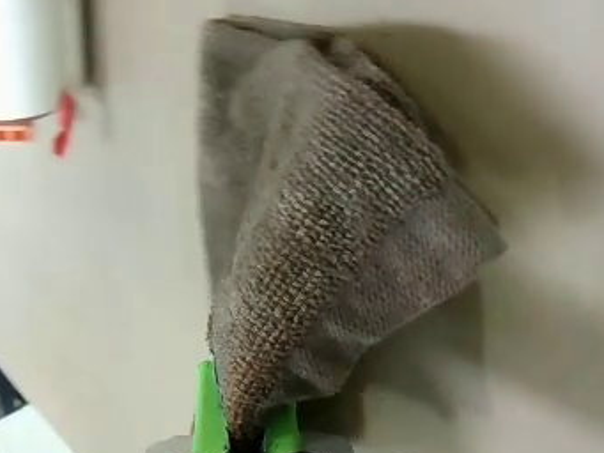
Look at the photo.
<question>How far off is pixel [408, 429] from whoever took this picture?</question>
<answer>0.214 metres</answer>
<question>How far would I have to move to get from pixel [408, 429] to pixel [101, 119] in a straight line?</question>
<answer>0.196 metres</answer>
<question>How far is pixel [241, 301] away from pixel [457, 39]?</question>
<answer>0.091 metres</answer>
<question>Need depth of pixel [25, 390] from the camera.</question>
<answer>0.535 metres</answer>
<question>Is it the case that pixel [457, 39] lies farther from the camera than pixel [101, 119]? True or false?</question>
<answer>false</answer>
